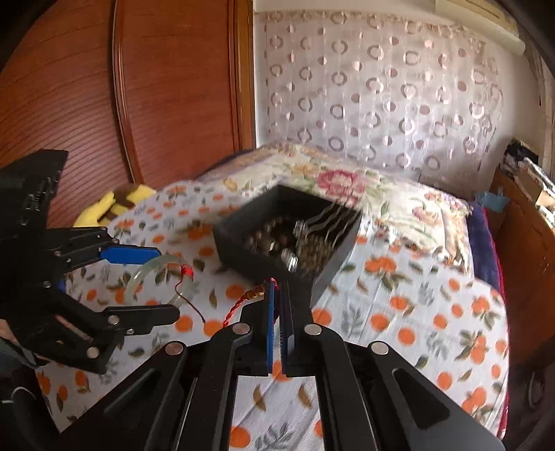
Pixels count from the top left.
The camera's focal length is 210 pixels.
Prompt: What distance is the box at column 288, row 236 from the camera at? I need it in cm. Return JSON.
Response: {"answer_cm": 27.4}

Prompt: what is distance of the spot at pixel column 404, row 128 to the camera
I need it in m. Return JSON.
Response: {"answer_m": 1.423}

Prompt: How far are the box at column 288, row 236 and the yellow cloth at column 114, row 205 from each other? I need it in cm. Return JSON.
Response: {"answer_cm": 55.1}

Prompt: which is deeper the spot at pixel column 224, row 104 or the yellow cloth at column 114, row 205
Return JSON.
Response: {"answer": "spot at pixel column 224, row 104"}

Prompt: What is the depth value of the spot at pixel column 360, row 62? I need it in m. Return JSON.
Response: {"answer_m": 1.266}

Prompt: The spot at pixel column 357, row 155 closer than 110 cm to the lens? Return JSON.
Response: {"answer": false}

